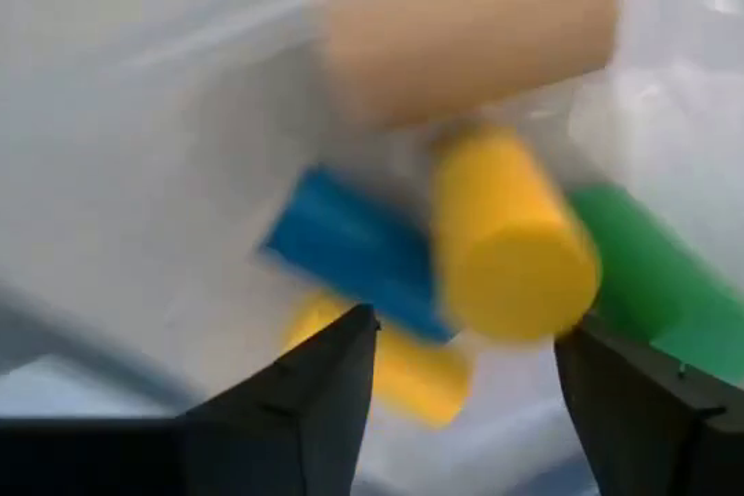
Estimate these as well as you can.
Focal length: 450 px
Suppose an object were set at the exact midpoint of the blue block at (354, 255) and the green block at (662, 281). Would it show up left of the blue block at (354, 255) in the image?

no

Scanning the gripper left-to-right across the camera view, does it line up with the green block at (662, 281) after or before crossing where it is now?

after

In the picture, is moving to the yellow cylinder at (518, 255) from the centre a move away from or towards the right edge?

towards

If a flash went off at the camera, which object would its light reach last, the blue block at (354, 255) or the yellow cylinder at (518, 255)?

the blue block

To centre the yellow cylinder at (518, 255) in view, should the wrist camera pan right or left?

right

